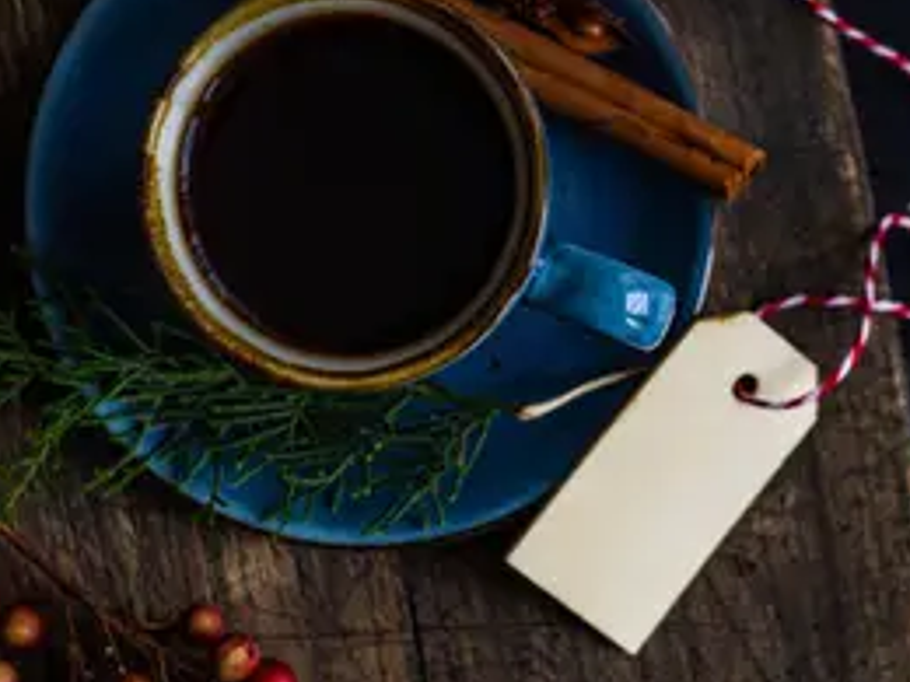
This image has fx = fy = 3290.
Would the blank paper gift tag go between two walls 4.6 cm apart? (yes/no)

Yes

Does the blue ceramic mug located at (519, 239) stretch wider than 5.2 cm? (yes/no)

Yes

Please tell me how long the blank paper gift tag is. I need it in cm. A rough figure will do.

~6 cm

